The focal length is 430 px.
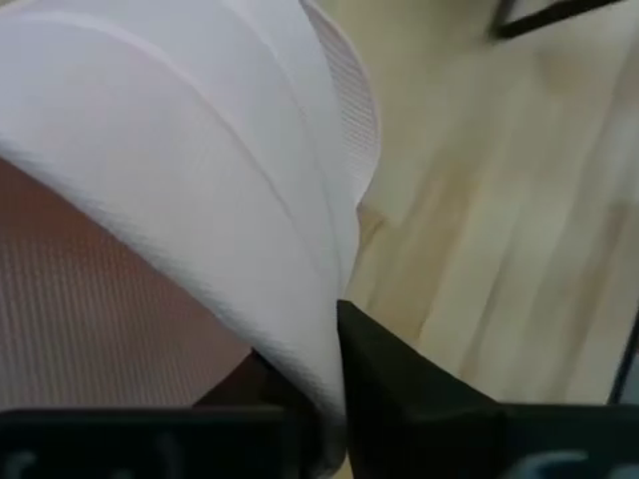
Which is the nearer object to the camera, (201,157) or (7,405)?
(201,157)

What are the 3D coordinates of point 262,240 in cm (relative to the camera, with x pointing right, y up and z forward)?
(-1.0, 0.0, 7.8)

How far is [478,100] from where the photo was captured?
25.4 centimetres

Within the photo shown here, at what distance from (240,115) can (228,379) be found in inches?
1.99

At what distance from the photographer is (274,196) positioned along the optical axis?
0.280ft

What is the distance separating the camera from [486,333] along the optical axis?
27.7 cm

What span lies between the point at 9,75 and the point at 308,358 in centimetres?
6.3

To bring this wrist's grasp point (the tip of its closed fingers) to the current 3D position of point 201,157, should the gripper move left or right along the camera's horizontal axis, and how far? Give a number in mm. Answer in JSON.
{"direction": "left", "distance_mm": 21}

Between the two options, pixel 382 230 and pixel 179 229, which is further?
pixel 382 230

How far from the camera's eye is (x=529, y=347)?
1.002ft

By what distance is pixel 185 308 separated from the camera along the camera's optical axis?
0.420 ft

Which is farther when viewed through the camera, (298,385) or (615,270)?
(615,270)

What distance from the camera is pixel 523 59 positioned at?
0.900 ft

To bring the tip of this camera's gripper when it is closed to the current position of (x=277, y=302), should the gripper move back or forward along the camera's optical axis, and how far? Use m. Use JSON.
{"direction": "back", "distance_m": 0.035}

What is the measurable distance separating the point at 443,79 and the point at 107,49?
7.91 inches

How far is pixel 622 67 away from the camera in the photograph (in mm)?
341

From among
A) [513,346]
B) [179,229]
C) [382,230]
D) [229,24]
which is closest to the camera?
[179,229]

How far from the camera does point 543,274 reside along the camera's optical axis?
1.010ft

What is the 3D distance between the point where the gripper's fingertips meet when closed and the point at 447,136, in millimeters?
168

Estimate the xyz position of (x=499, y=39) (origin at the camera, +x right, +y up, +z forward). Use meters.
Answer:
(0.104, 0.116, 0.260)

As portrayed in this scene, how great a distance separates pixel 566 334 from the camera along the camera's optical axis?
33.2 centimetres

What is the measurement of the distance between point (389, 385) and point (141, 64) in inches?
2.68

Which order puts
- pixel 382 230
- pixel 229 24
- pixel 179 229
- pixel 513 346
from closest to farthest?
pixel 179 229, pixel 229 24, pixel 382 230, pixel 513 346

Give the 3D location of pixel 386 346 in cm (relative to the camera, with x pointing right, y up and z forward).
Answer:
(1.2, -1.9, 7.9)

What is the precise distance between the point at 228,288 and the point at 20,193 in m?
0.076

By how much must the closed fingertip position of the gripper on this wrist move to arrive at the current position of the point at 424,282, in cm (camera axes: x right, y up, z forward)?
(5.6, -0.4, 13.2)
